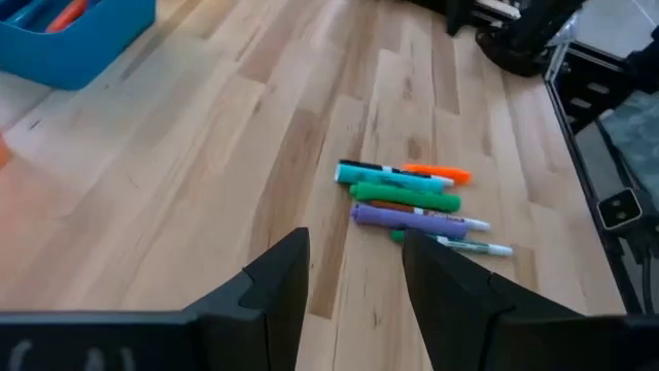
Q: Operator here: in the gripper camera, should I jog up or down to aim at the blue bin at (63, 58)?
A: Up
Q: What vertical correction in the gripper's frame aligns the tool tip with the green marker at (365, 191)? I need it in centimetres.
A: Down by 6.2 cm
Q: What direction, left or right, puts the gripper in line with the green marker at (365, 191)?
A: Right
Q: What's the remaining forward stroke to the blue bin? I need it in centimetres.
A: 22.2 cm
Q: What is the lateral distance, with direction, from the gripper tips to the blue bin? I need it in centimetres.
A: Left by 25.2 cm
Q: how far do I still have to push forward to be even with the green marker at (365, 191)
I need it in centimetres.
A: 22.0 cm
